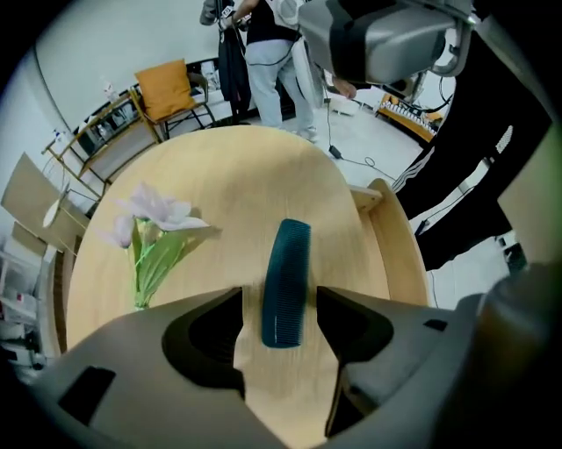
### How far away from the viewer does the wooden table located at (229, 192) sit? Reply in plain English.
The wooden table located at (229, 192) is at a depth of 6.3 in.

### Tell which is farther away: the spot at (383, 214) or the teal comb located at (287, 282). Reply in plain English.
Between the spot at (383, 214) and the teal comb located at (287, 282), the one lying at greater depth is the spot at (383, 214).

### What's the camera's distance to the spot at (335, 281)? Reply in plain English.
From where the picture was taken, the spot at (335, 281) is about 4.5 in away.

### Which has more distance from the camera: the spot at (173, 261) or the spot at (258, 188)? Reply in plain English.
Given the spot at (258, 188) and the spot at (173, 261), the farther one from the lens is the spot at (258, 188).

